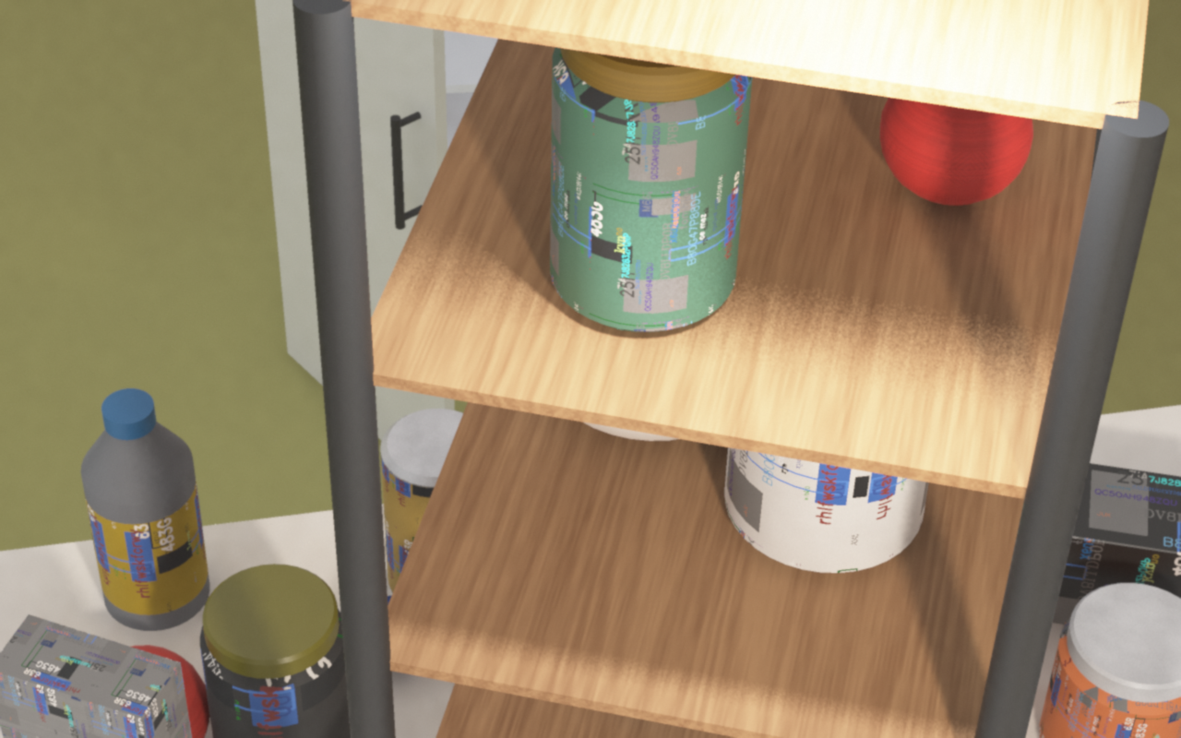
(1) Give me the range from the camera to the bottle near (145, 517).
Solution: Its depth is about 4.5 ft.
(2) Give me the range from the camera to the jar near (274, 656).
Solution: Its depth is about 4.1 ft.
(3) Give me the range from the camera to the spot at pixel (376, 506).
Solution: Its depth is about 3.0 ft.
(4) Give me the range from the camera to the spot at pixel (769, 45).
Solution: Its depth is about 2.4 ft.
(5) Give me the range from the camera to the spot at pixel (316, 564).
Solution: Its depth is about 4.9 ft.
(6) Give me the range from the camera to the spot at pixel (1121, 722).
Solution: Its depth is about 4.3 ft.
